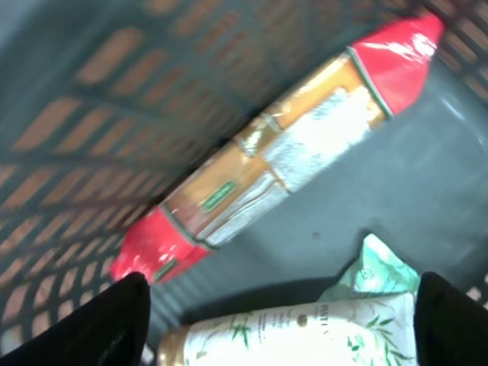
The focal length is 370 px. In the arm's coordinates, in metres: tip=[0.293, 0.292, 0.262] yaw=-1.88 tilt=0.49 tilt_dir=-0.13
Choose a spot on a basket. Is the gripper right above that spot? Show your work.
Basket: pixel (94, 71)
Spot straight below the gripper: (298, 205)
Gap right in the picture ≈ -0.072 m
Gap up in the picture ≈ 0.068 m
Picture right, in the arm's axes = (cos(yaw), sin(yaw)) = (cos(-1.88), sin(-1.88)) = (-0.304, -0.953)
Picture up, in the arm's axes = (-sin(yaw), cos(yaw)) = (0.953, -0.304)
Move = gap right × picture right + gap up × picture up = -0.072 × (-0.304, -0.953) + 0.068 × (0.953, -0.304) = (0.087, 0.048) m
Target = tip + move = (0.293, 0.292) + (0.087, 0.048) = (0.380, 0.340) m
Distance to move = √(0.087² + 0.048²) = 0.099 m
Lined up (within 0.02 m)? 0.099 ≥ 0.02, so no
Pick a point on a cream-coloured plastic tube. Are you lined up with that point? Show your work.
Cream-coloured plastic tube: pixel (351, 332)
Spot straight below the gripper: (298, 205)
Gap right in the picture ≈ 0.041 m
Gap up in the picture ≈ -0.085 m
Picture right, in the arm's axes = (cos(yaw), sin(yaw)) = (cos(-1.88), sin(-1.88)) = (-0.304, -0.953)
Picture up, in the arm's axes = (-sin(yaw), cos(yaw)) = (0.953, -0.304)
Move = gap right × picture right + gap up × picture up = 0.041 × (-0.304, -0.953) + (-0.085) × (0.953, -0.304) = (-0.093, -0.013) m
Target = tip + move = (0.293, 0.292) + (-0.093, -0.013) = (0.200, 0.279) m
Distance to move = √((-0.093)² + (-0.013)²) = 0.094 m
Lined up (within 0.02 m)? 0.094 ≥ 0.02, so no
